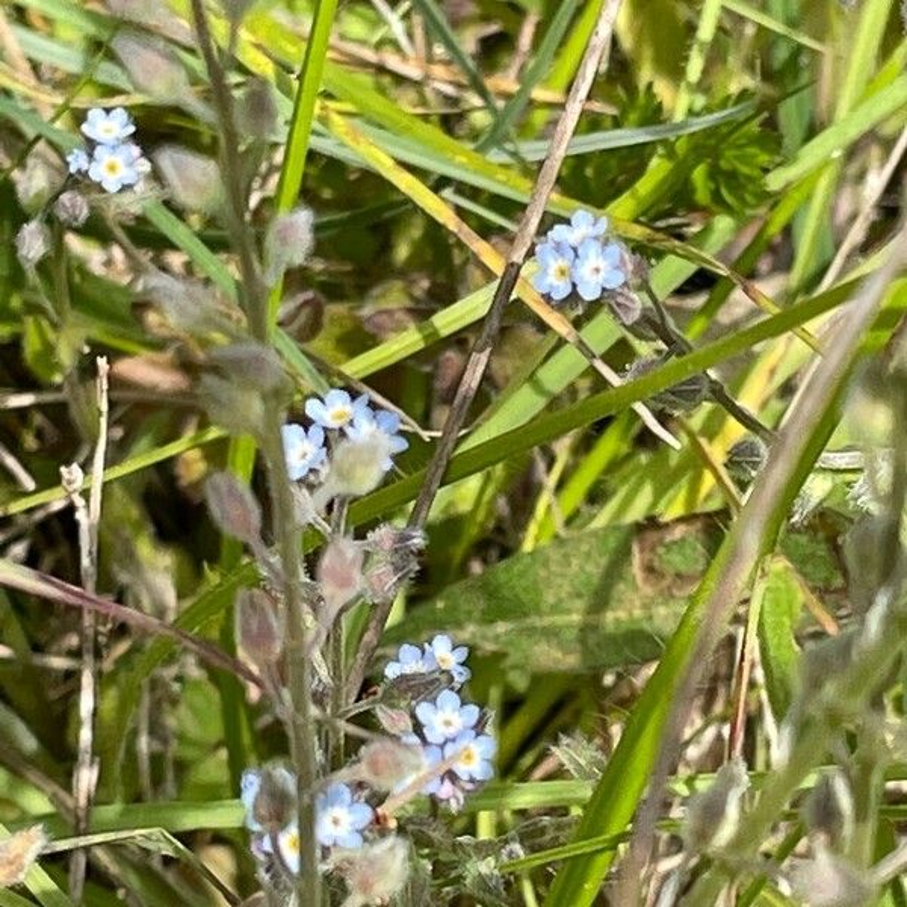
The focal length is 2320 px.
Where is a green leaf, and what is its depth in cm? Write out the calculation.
Pixel: (573, 602)
Opposite edges: (389, 638), (700, 575)
Span in the image = √((700 − 389)² + (638 − 575)²) = 317 px
Physical span ≈ 2.7 cm
Depth = focal length × physical span ÷ span in the image = 2320 × 2.7 ÷ 317 = 19.8 cm
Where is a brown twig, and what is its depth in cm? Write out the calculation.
Pixel: (86, 634)
Opposite edges: (77, 901), (100, 357)
Span in the image = √((100 − 77)² + (901 − 357)²) = 544 px
Physical span ≈ 4.5 cm
Depth = focal length × physical span ÷ span in the image = 2320 × 4.5 ÷ 544 = 19.2 cm
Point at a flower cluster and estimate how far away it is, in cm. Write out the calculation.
Pixel: (446, 723)
Opposite edges: (425, 644), (460, 807)
Span in the image = √((460 − 425)² + (807 − 644)²) = 167 px
Physical span ≈ 1.2 cm
Depth = focal length × physical span ÷ span in the image = 2320 × 1.2 ÷ 167 = 16.7 cm
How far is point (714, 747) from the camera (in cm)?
20.9
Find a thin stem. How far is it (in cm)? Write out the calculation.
Pixel: (714, 384)
Opposite edges: (643, 281), (767, 443)
Span in the image = √((767 − 643)² + (443 − 281)²) = 204 px
Physical span ≈ 1.6 cm
Depth = focal length × physical span ÷ span in the image = 2320 × 1.6 ÷ 204 = 18.2 cm
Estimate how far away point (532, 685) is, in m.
0.21
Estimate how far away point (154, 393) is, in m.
0.22
